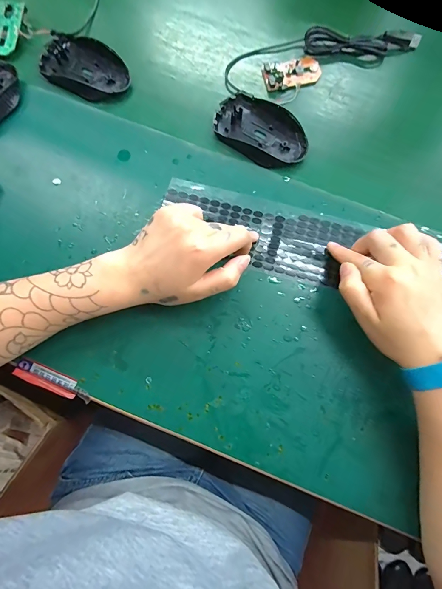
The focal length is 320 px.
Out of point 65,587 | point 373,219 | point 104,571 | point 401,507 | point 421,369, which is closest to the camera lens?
point 65,587

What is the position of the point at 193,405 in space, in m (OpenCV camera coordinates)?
(-0.028, 0.111, 0.318)

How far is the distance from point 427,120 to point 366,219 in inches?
24.34

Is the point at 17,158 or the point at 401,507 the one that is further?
the point at 17,158

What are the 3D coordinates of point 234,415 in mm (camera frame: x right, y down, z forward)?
(13, 121, 314)

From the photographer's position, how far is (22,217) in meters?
0.352

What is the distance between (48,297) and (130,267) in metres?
0.078

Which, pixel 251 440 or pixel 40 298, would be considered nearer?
pixel 40 298

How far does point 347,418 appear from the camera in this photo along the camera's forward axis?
0.314 m

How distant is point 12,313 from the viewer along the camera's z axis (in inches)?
10.93

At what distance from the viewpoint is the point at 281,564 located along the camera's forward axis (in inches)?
15.42

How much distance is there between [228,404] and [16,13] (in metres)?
0.529

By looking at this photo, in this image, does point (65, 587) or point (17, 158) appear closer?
point (65, 587)

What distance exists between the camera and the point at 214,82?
394mm

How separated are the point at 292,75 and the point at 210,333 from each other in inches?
13.05

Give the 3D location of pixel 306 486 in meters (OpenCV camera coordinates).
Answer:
(0.082, 0.184, 0.302)

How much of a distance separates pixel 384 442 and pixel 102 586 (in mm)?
260

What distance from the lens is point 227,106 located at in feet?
1.242

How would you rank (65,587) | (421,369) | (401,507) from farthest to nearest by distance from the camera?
(401,507) > (421,369) > (65,587)

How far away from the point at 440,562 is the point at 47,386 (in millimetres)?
391

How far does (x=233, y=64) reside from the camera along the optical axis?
396 mm

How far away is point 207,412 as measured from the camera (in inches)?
12.43

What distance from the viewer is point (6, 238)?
0.350 meters
